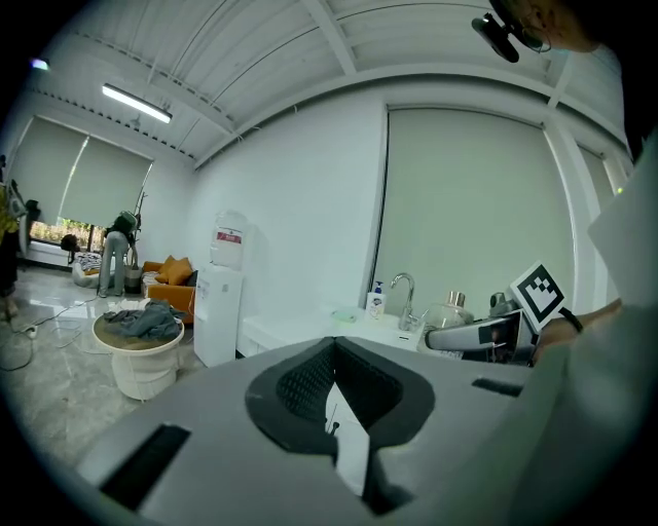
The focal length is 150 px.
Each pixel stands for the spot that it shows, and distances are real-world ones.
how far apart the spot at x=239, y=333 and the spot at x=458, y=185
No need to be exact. 2086 millimeters.
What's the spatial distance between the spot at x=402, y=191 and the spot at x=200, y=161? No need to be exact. 3860 millimeters.
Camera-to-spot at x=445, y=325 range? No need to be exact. 167 millimeters.
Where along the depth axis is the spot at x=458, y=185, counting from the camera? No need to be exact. 800 millimeters.
